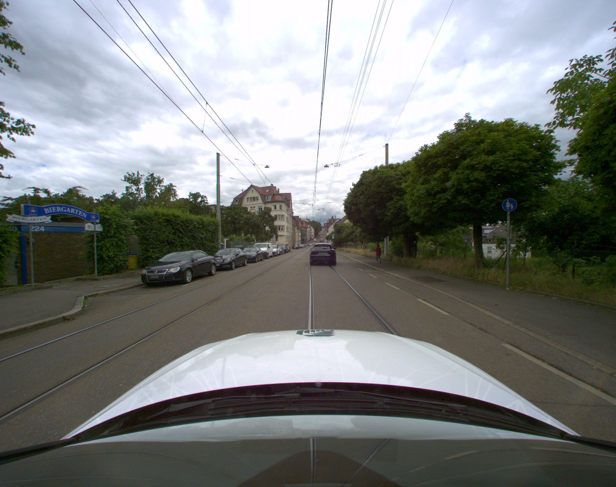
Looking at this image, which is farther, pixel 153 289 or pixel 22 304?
pixel 153 289

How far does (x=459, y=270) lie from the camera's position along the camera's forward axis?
36.0ft

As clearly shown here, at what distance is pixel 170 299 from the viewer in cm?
662

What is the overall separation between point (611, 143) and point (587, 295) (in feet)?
13.5

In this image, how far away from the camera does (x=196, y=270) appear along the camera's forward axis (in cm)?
1063

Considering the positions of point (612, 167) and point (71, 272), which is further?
point (71, 272)

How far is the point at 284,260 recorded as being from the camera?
23530 millimetres

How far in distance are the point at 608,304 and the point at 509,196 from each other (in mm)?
3901

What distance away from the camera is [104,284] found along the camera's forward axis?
9357mm

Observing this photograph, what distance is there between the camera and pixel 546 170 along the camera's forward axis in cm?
745

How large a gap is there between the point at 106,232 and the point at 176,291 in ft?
19.4

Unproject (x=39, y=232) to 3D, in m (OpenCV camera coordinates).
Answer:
(-12.28, -0.43, 10.39)

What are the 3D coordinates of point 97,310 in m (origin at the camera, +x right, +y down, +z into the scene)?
(-5.37, 1.69, 5.76)

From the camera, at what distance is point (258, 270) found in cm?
1405

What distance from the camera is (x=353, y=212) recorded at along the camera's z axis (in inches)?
689

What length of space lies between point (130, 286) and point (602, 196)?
572 inches

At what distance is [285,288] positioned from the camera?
812cm

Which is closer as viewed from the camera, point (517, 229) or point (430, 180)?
point (430, 180)

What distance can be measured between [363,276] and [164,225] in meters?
12.4

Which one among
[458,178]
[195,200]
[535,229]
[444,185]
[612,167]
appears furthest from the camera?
[195,200]

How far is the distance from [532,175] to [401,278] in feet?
19.0

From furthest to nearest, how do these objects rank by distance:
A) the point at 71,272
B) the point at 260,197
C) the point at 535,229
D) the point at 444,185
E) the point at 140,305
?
the point at 260,197 > the point at 535,229 > the point at 71,272 > the point at 444,185 > the point at 140,305

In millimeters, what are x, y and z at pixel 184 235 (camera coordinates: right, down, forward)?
(-9107, -443, 16373)
